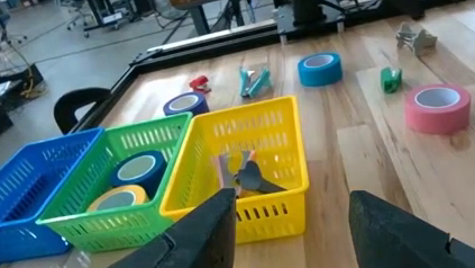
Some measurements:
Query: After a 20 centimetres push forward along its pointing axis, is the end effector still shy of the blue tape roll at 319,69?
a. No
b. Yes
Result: b
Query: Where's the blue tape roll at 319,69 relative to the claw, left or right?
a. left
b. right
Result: b
